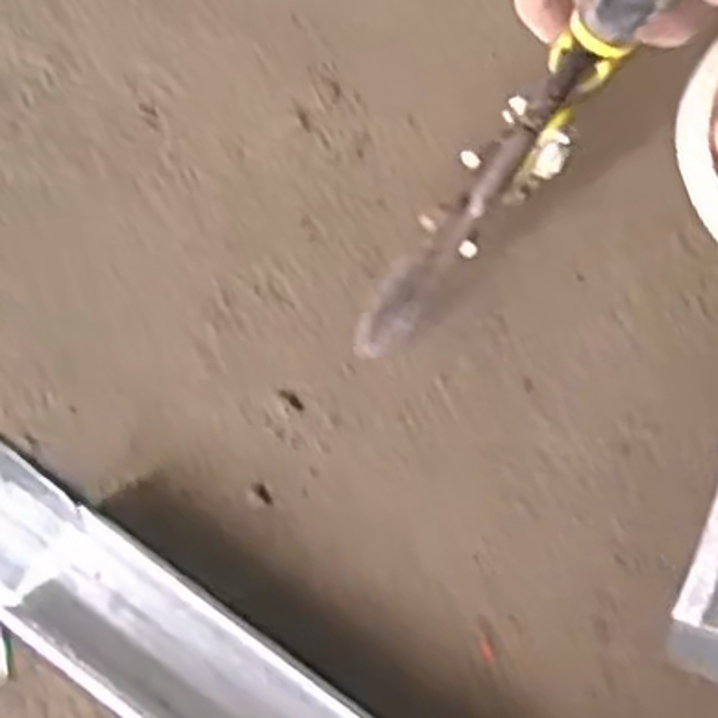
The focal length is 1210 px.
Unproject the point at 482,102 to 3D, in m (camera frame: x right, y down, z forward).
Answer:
(0.050, -0.104, 0.486)

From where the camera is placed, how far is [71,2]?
0.505 meters

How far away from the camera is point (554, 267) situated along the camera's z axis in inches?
18.85

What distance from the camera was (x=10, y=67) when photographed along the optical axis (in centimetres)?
50.0

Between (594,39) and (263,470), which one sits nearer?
(594,39)

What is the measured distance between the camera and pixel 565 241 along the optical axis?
1.574 ft

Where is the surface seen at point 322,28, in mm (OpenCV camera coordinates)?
(-15, -139, 500)

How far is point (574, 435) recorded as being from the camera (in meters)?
0.466

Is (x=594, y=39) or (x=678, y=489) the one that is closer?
(x=594, y=39)

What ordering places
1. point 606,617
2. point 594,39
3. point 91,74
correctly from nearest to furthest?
point 594,39
point 606,617
point 91,74

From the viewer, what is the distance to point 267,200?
1.605 feet

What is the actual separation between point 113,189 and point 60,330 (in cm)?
6.1

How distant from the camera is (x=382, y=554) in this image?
45.6cm

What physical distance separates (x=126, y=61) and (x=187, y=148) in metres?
0.047

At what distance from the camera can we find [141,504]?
46.5 centimetres

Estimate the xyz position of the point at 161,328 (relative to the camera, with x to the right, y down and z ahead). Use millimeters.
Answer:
(-77, -12, 479)

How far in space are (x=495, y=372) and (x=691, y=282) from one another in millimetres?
86

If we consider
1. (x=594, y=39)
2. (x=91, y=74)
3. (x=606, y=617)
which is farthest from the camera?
(x=91, y=74)

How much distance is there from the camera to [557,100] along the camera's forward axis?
16.44 inches

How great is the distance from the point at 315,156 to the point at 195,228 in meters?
0.057

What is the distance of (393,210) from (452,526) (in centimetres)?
12.6

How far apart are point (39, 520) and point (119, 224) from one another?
119 mm
